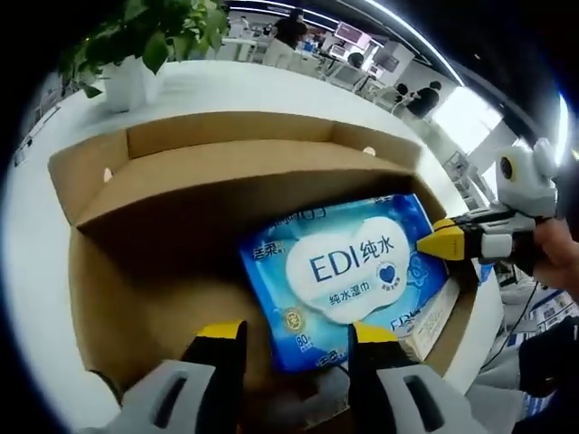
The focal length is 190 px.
Estimate the distance from the camera to the spot at (x=377, y=190).
Options: 17cm | 11cm | 26cm
17cm
Which is nearest the camera out of the spot at (x=356, y=280) and the spot at (x=173, y=165)?
Options: the spot at (x=173, y=165) | the spot at (x=356, y=280)
the spot at (x=173, y=165)
In terms of distance to the camera, which is greater: the spot at (x=166, y=242) or the spot at (x=316, y=380)?
Options: the spot at (x=316, y=380) | the spot at (x=166, y=242)
the spot at (x=316, y=380)
How far from the camera would you say the spot at (x=398, y=287) is?
Options: 26cm | 13cm | 98cm | 51cm
13cm
How far off is the spot at (x=203, y=231) from whoever took this picture?
Options: 20cm | 10cm
10cm
Calculate the distance from the spot at (x=166, y=242) to the spot at (x=173, y=165).
Options: 5cm | 3cm
5cm
